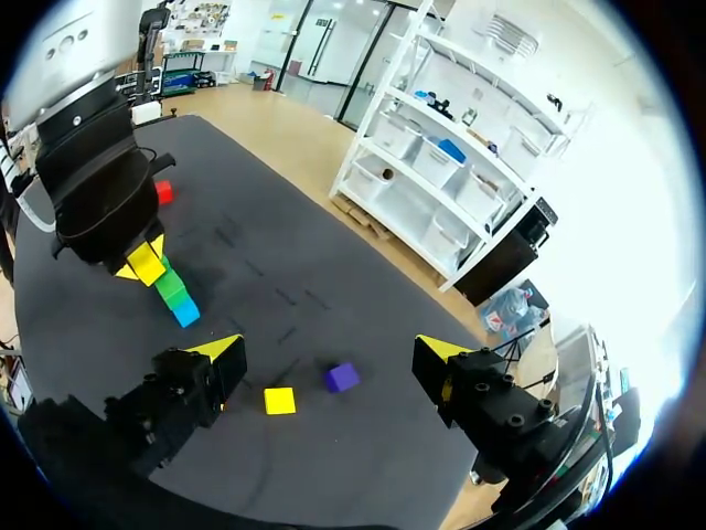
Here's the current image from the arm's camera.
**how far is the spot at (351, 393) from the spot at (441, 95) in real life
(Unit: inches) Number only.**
73.7

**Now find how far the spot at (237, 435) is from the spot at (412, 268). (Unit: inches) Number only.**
63.2

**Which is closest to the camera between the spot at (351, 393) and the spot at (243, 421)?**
spot at (243, 421)

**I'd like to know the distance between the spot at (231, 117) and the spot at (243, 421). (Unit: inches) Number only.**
115.1

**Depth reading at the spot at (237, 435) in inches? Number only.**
7.5

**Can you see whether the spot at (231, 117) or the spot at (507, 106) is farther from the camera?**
spot at (231, 117)

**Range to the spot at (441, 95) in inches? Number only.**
50.9

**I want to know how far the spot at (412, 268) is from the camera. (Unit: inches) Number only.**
64.9

